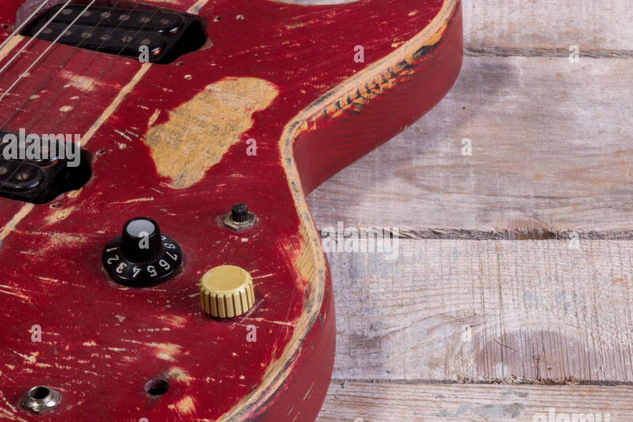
Q1. please estimate depth for the black humbucker pickup located at [120, 31]
Round it.
A1. 66 cm

Q2. So how far away from us is the numbered knob dial in this picture? Round it.
A2. 56 cm

Q3. How far off is the point at [357, 417] from whoever took this picture? Round it.
A3. 60 cm

Q4. How far from the camera would you say the point at [594, 136] is? Round it.
A4. 69 cm

Q5. If I'm looking through this camera, how far away is the point at [392, 182]? Round it.
A5. 68 cm

Q6. Need depth of the point at [442, 387] from the camera. Round it.
A6. 61 cm

